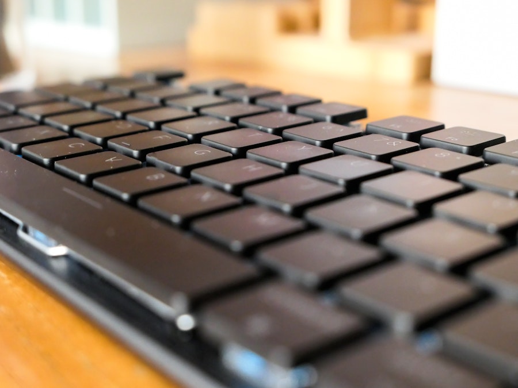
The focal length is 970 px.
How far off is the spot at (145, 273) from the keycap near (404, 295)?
It's about 4.2 centimeters.
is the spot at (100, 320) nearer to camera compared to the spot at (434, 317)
nope
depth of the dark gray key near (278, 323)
It's 14.0 centimeters away.
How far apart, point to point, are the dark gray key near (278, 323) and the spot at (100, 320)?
It's about 3.8 centimeters.
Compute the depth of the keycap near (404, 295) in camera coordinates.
Somewhere near 14.5 centimeters.
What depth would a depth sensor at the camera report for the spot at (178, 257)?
It's about 16.1 centimeters away.
